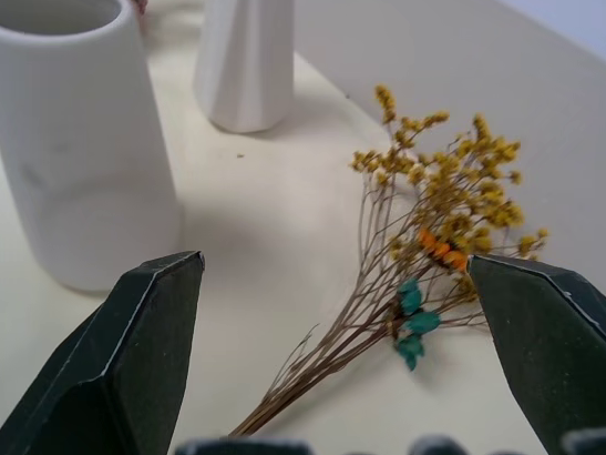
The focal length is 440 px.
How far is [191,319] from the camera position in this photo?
0.094 metres

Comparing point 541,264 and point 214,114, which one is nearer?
point 541,264

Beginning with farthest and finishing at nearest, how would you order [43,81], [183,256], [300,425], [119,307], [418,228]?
[418,228], [300,425], [43,81], [183,256], [119,307]

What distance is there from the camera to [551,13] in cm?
59.0

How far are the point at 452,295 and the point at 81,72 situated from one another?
0.227 m

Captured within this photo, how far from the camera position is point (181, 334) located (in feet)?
0.282

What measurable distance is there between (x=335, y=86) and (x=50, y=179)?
0.989ft

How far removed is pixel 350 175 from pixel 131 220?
0.182 meters

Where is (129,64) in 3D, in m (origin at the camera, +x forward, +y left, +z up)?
(0.168, 0.068, 0.064)

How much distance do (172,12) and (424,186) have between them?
328mm

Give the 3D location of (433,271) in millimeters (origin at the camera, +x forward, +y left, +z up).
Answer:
(266, -80, -27)

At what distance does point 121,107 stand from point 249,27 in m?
0.146

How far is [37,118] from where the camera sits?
0.539 feet

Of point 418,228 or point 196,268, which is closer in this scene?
point 196,268

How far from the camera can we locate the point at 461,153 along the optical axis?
0.259m

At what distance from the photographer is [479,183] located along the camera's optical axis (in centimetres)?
26.3

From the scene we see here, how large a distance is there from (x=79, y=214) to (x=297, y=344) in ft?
0.426

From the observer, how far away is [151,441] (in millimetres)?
69

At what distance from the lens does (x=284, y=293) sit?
26.1 cm

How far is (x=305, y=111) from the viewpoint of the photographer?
0.387 metres

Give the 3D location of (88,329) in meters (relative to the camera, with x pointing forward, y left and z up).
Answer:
(0.065, 0.032, -0.015)

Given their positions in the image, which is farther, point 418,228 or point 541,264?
point 418,228

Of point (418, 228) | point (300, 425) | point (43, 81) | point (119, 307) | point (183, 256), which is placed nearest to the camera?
point (119, 307)
